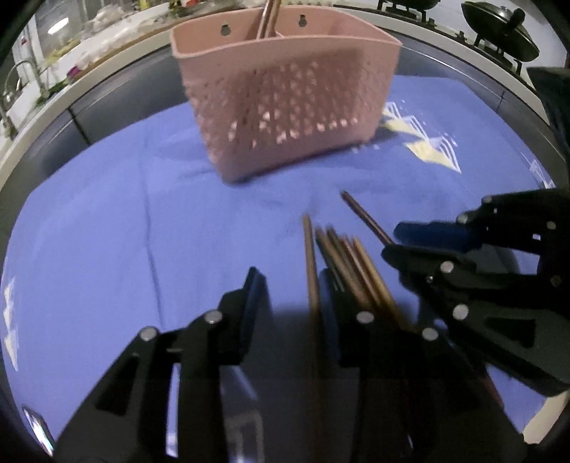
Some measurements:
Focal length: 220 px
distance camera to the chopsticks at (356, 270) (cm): 12.6
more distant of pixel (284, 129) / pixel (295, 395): pixel (284, 129)
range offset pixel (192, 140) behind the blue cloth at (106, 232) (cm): 5.4
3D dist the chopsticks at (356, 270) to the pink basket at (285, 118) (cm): 10.8
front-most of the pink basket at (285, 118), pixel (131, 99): pink basket at (285, 118)
